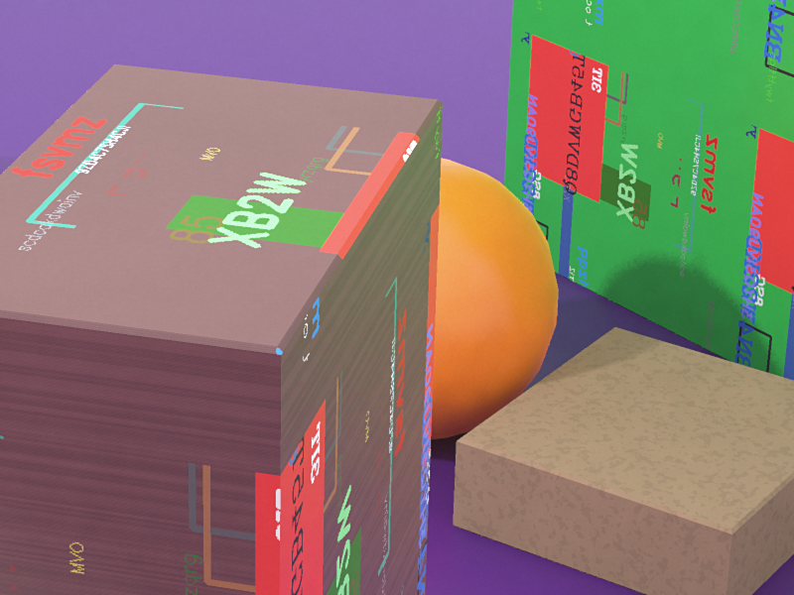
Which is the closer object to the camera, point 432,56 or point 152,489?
point 152,489

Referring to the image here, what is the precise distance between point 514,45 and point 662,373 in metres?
0.14

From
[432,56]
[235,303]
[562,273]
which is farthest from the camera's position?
[432,56]

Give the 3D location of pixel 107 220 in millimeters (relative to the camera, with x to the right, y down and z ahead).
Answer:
(-44, -12, 372)

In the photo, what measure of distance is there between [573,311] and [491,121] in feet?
0.51

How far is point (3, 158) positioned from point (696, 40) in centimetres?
26.1

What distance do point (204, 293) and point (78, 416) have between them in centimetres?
2.5

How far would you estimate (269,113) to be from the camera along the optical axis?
0.41m

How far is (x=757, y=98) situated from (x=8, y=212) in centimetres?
33.0

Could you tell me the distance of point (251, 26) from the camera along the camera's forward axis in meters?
0.95

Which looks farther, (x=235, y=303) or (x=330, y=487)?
(x=330, y=487)

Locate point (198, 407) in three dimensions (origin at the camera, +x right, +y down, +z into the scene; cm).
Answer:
(-2.8, 1.5, 34.1)

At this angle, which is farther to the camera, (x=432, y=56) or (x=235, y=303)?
(x=432, y=56)

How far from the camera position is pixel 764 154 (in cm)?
66.5

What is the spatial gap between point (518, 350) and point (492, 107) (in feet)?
0.88

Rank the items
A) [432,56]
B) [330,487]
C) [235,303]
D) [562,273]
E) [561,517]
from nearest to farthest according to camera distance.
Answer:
[235,303] < [330,487] < [561,517] < [562,273] < [432,56]

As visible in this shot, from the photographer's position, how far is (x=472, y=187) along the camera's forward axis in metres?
0.63

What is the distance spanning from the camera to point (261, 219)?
1.228 feet

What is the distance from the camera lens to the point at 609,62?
70.6 centimetres

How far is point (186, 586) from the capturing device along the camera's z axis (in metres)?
0.35

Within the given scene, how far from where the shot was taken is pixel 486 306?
613 mm

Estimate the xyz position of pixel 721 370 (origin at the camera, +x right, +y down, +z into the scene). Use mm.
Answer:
(84, 19, 637)

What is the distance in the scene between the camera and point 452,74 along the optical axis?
0.91m
